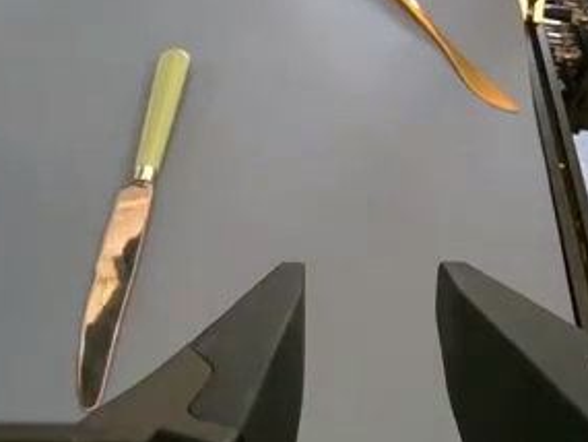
Input: distance camera point <180, 277>
Output: approx. 31.7 centimeters
Input: distance camera point <399, 56>
Output: approx. 43.3 centimeters
Input: distance camera point <9, 40>
Output: approx. 41.5 centimeters
Input: distance camera point <397, 379>
Output: approx. 29.3 centimeters
